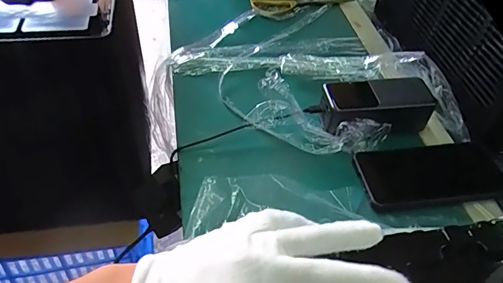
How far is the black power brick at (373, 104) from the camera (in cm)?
49.8
